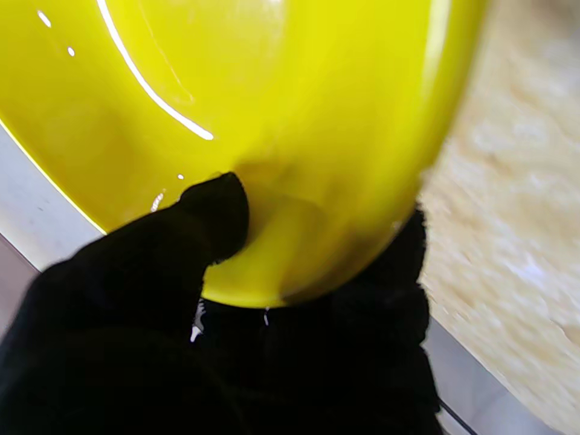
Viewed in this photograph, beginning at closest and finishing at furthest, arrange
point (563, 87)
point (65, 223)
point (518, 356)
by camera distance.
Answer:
point (563, 87)
point (518, 356)
point (65, 223)

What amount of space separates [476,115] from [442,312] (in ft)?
1.382

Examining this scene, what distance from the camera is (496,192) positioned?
0.891 feet

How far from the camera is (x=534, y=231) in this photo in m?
0.276

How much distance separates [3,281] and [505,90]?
0.768m

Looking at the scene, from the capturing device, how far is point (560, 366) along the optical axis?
0.413m

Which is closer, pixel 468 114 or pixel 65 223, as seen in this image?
pixel 468 114

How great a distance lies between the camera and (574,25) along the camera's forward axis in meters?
0.160

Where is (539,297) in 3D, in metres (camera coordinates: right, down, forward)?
(0.227, 0.074, 0.337)

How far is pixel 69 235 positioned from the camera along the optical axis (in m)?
0.536

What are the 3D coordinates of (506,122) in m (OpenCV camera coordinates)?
(0.128, -0.057, 0.220)

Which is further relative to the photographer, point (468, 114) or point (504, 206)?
point (504, 206)

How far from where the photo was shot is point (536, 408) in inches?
23.29

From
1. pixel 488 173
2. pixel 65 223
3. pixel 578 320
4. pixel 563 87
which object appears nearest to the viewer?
pixel 563 87

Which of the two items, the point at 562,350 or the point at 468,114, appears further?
the point at 562,350

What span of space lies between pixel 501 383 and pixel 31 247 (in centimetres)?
86.7

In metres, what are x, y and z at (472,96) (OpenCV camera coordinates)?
(0.110, -0.073, 0.221)

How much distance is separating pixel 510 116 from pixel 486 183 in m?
0.068

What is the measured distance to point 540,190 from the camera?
24.1 centimetres

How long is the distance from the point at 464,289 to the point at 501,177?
0.741 ft

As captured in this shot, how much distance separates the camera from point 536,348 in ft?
1.397

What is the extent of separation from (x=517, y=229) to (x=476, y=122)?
105 millimetres

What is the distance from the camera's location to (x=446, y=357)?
626mm
